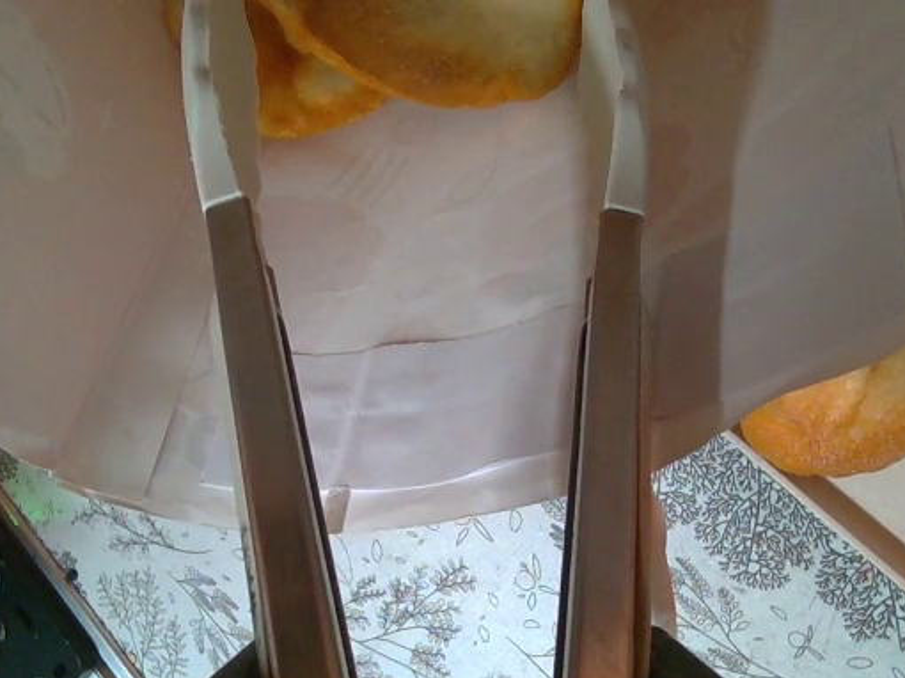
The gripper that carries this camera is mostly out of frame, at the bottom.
fingertips—the fake bread at pixel 859,421 distance? Answer in a sentence.

It measures 149 millimeters.

